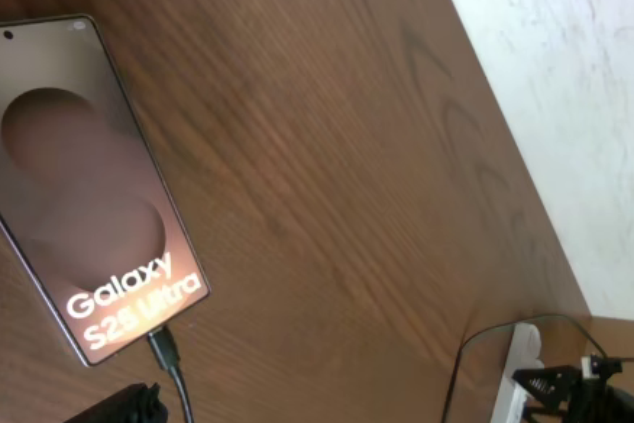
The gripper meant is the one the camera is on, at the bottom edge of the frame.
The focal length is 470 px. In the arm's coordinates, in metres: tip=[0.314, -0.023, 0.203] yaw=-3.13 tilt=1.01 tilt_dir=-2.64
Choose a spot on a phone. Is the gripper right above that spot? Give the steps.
Phone: at (20, 83)
Where the gripper would land: (13, 301)
Gap right in the image ≈ 0.001 m
Gap up in the image ≈ 0.100 m
Image right, in the arm's axes = (cos(yaw), sin(yaw)) = (cos(-3.13), sin(-3.13)) = (-1.000, -0.012)
Image up, in the arm's axes = (-sin(yaw), cos(yaw)) = (0.012, -1.000)
Move = gap right × image right + gap up × image up = 0.001 × (-1.000, -0.012) + 0.100 × (0.012, -1.000) = (0.000, -0.100) m
Goal = tip + move = (0.314, -0.023) + (0.000, -0.100) = (0.314, -0.123) m
Distance to move = √(0.000² + (-0.100)²) = 0.100 m
Lined up (within 0.02 m)? 0.100 ≥ 0.02, so no
